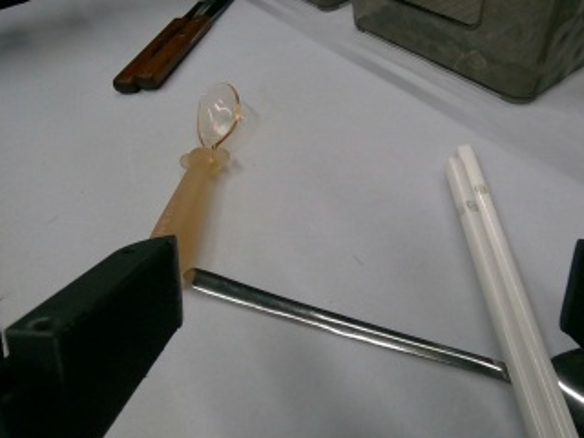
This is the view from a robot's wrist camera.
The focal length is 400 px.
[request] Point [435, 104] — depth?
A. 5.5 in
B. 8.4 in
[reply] B
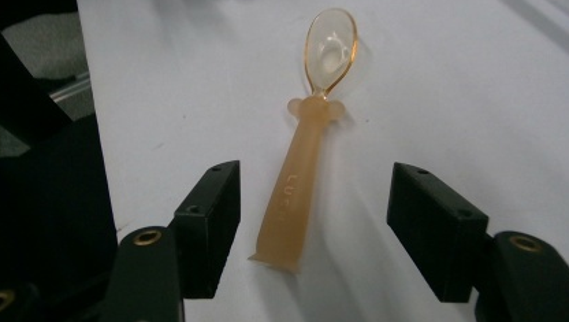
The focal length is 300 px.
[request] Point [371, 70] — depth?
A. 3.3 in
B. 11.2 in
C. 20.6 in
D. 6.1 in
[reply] D
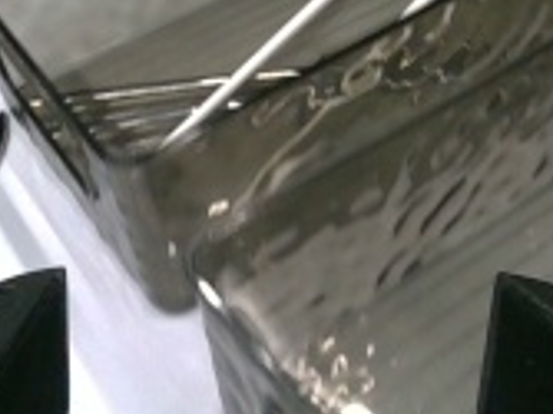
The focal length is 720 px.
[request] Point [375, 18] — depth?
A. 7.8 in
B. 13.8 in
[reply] B
